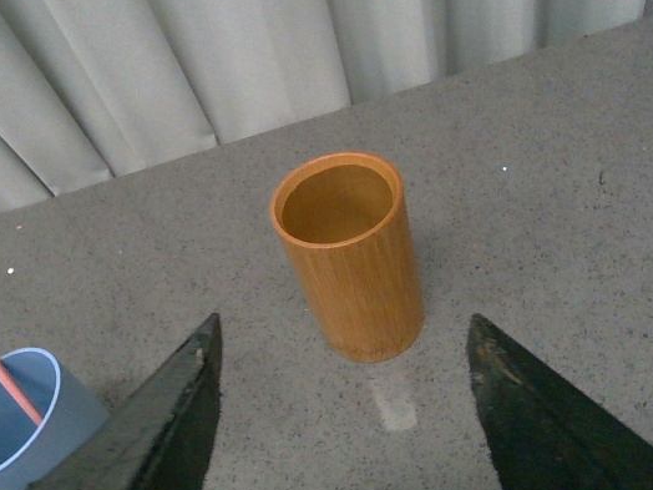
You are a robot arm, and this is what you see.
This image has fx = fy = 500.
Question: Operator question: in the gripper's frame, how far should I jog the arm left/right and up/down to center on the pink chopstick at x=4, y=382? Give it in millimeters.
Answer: Left by 183 mm / down by 166 mm.

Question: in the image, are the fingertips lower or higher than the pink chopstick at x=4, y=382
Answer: Higher.

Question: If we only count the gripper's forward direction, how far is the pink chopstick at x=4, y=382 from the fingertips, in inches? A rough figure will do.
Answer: 5 in.

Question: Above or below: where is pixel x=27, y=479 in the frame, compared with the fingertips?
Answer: Below.

